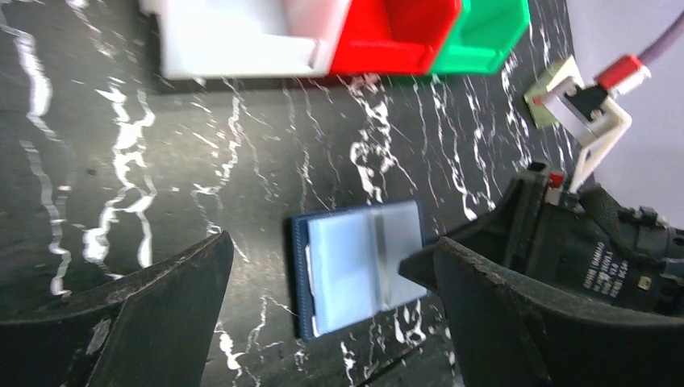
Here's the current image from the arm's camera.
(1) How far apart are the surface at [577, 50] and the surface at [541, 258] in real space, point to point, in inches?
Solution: 24.5in
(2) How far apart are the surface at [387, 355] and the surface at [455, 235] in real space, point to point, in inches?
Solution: 6.3in
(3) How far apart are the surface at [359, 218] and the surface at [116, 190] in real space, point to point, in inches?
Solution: 7.3in
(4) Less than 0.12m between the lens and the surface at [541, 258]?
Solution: no
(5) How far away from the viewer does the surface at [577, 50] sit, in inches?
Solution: 25.2in
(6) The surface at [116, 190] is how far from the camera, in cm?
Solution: 22.0cm
